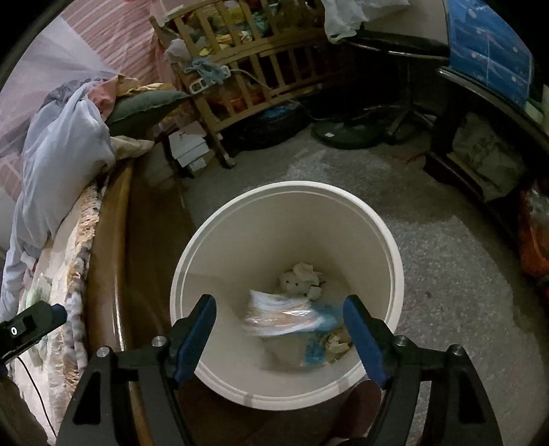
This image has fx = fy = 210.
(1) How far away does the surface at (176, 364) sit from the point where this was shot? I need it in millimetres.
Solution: 64 millimetres
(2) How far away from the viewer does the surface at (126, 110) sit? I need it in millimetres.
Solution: 287 millimetres
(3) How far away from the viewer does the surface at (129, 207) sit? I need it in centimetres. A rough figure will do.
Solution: 26 centimetres
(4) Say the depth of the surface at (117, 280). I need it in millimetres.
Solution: 169 millimetres
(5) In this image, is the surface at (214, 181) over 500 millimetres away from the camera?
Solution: yes
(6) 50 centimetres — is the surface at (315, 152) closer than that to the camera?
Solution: no
